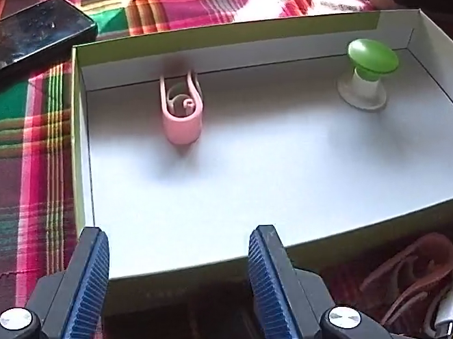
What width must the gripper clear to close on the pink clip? About 0.023 m.
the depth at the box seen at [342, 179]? About 0.203 m.
